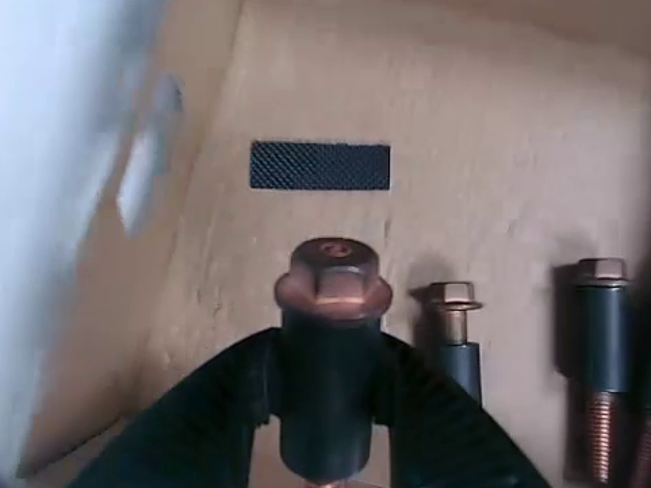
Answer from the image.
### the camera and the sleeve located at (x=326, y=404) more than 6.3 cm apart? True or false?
True

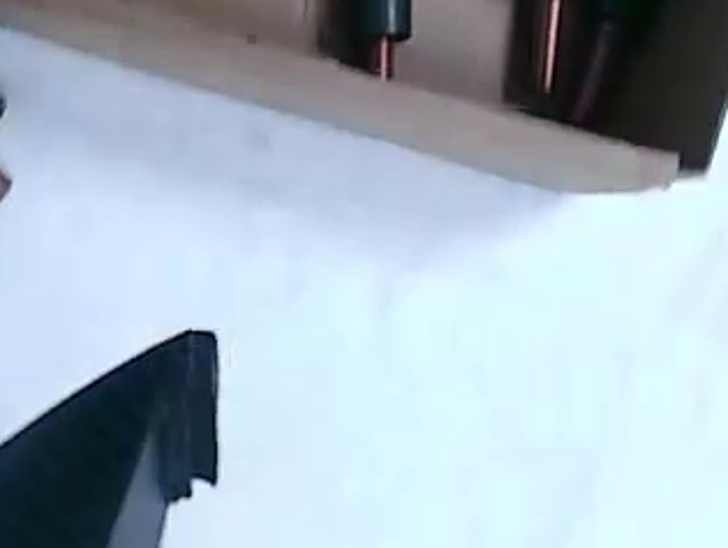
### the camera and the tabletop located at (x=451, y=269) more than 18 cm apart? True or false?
True

